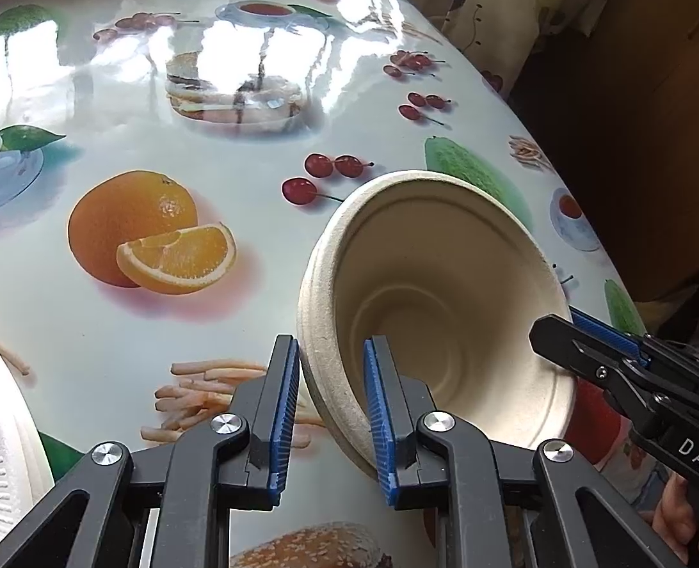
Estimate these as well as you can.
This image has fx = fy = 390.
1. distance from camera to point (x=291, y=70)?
0.26 metres
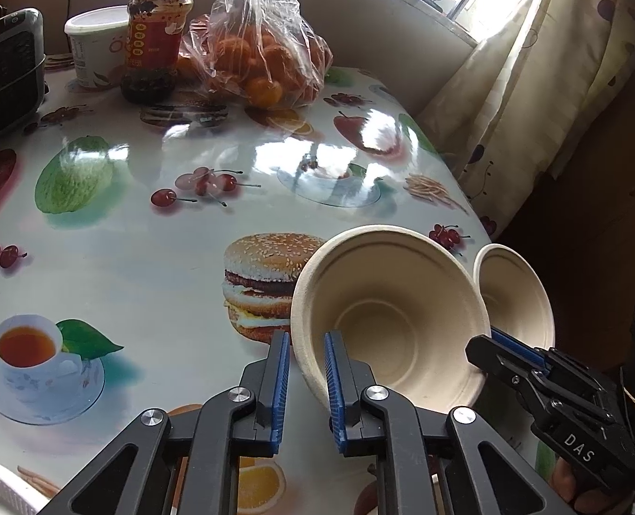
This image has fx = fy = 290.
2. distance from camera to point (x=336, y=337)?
0.11 metres
